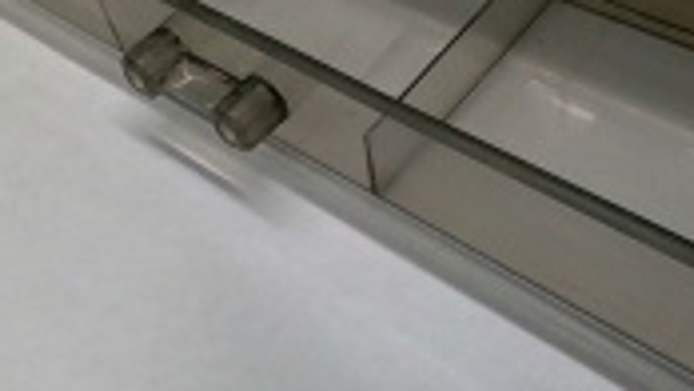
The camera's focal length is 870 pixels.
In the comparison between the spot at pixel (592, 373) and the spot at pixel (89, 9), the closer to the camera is the spot at pixel (592, 373).
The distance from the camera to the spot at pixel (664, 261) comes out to 12cm.
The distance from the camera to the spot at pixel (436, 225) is 15cm.
